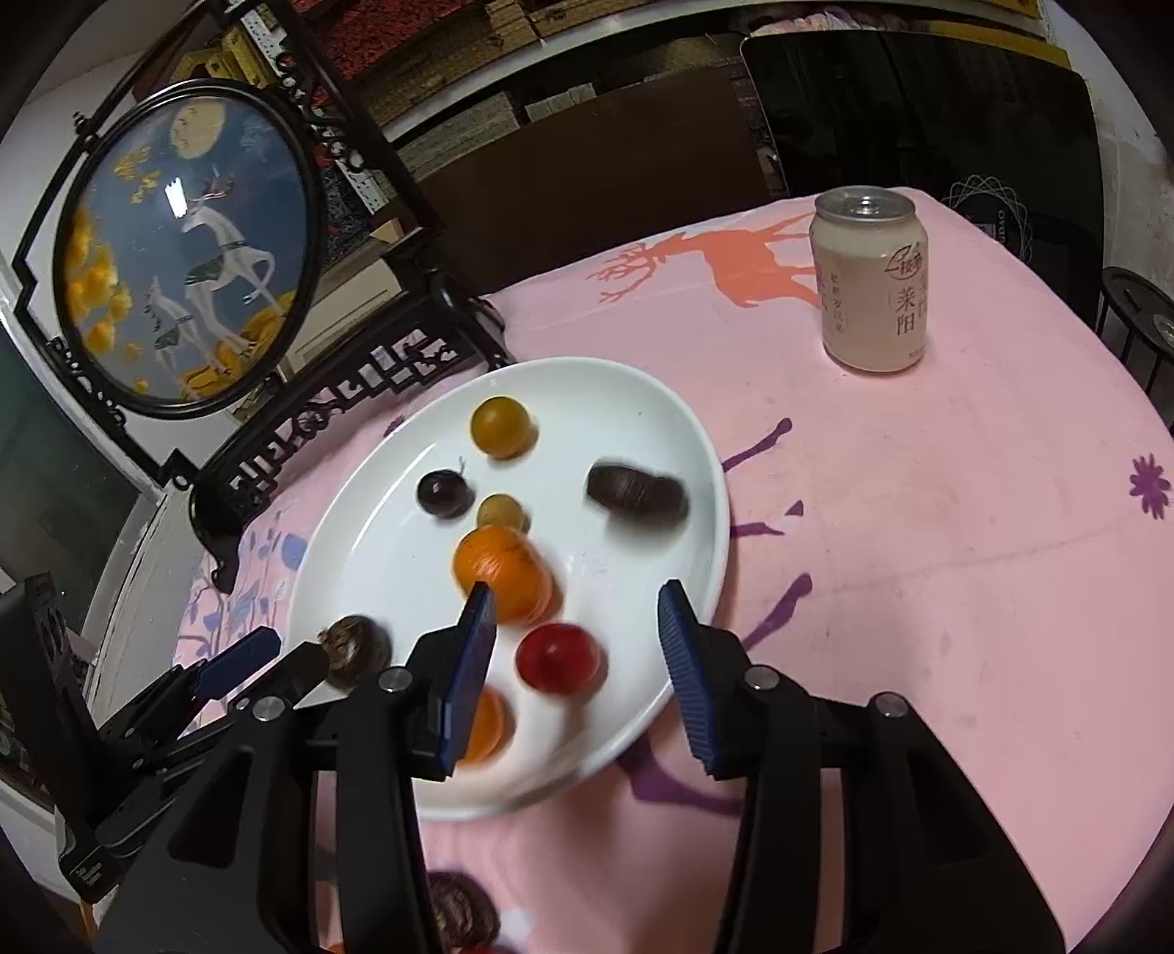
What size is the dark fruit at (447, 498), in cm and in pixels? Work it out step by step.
Actual size ≈ 3.0 cm
Edge pixels: (428, 473), (459, 515)
Size in the image = √((459 − 428)² + (515 − 473)²) = 52 px
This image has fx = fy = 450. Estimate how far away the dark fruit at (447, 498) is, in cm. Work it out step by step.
Depth = focal length × actual size ÷ size in the image = 450 × 3.0 ÷ 52 = 26.0 cm
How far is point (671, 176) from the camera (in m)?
0.776
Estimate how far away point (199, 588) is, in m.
0.386
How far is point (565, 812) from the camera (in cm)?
14.1
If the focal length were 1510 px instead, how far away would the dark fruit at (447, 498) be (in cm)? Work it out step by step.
Depth = focal length × actual size ÷ size in the image = 1510 × 3.0 ÷ 52 = 87.1 cm
